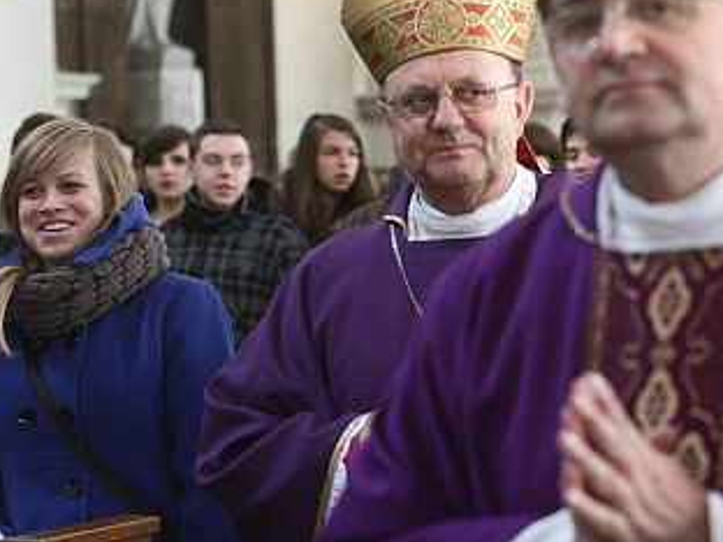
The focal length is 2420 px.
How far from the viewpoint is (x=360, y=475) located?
2925 mm

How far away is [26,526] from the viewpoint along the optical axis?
4430 mm

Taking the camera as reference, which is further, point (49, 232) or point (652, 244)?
point (49, 232)

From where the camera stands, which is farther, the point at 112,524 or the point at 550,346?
the point at 112,524

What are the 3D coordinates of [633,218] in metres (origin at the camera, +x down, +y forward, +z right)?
(-0.06, 2.71, 0.31)

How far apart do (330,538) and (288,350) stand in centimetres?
103

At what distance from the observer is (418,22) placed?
405 centimetres

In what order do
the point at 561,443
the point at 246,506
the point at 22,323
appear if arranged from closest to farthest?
the point at 561,443 < the point at 246,506 < the point at 22,323

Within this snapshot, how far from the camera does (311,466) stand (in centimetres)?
368

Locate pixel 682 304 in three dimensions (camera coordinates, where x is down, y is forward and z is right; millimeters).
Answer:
(37, 2679, 356)

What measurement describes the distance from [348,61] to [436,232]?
11507mm

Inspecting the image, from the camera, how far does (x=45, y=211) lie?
4521mm

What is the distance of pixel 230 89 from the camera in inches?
580

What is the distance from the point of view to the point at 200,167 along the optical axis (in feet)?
23.4

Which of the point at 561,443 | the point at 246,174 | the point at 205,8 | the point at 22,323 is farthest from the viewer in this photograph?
the point at 205,8

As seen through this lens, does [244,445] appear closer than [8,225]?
Yes

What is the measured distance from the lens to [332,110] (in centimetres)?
1507

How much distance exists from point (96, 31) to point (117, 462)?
31.4 feet

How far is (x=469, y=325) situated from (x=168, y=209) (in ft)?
16.9

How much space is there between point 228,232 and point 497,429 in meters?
4.25

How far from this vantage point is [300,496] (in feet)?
12.1

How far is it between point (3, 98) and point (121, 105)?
1.78 m

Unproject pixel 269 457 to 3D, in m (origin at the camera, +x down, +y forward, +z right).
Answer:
(0.29, 3.74, -0.14)
